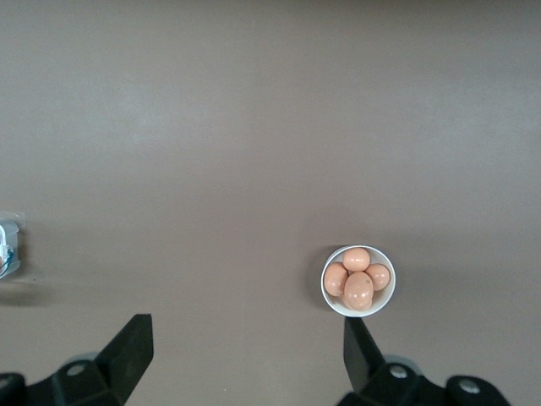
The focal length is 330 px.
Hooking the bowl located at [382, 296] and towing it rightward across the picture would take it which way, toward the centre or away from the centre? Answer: Away from the centre.
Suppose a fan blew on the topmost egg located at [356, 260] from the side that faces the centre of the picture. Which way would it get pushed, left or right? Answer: Right.
